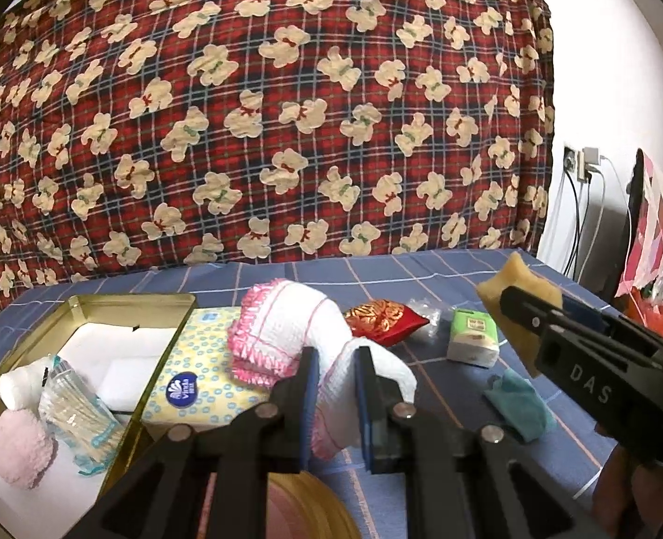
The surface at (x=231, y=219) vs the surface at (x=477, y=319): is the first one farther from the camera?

Yes.

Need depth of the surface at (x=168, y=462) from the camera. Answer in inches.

1.9 inches.

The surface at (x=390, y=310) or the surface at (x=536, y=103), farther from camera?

The surface at (x=536, y=103).

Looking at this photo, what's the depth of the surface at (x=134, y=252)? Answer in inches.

16.1 inches.

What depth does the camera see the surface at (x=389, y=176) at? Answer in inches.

19.0 inches.

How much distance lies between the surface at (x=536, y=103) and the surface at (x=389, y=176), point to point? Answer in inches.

16.4 inches.

